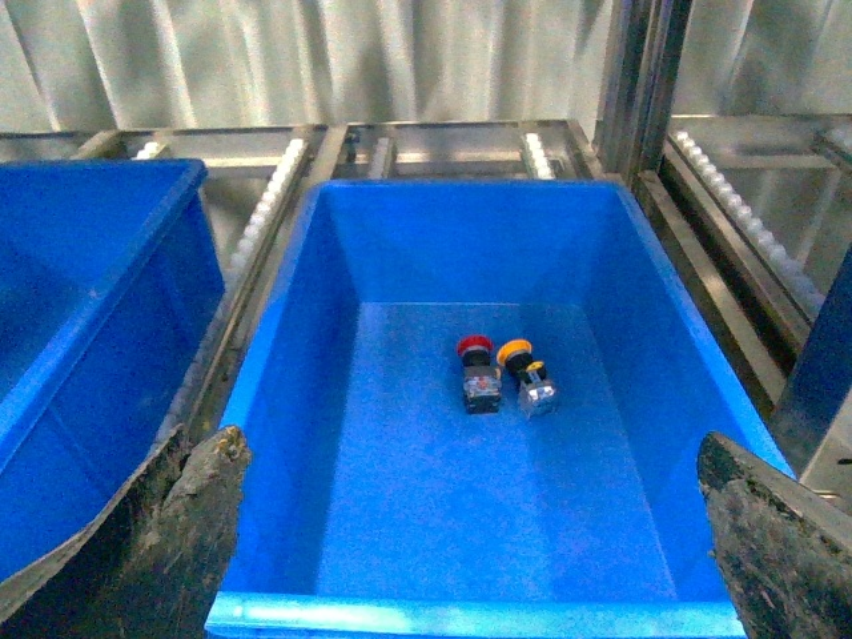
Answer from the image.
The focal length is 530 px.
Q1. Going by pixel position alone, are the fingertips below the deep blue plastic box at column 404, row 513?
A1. No.

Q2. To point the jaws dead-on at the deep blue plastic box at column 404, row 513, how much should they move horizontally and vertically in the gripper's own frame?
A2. You'd move 2.9 centimetres left and 30.8 centimetres down.

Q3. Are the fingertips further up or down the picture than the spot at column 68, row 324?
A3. In the picture, the fingertips appear further down.

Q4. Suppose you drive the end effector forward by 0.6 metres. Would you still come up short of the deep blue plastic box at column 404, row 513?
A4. No

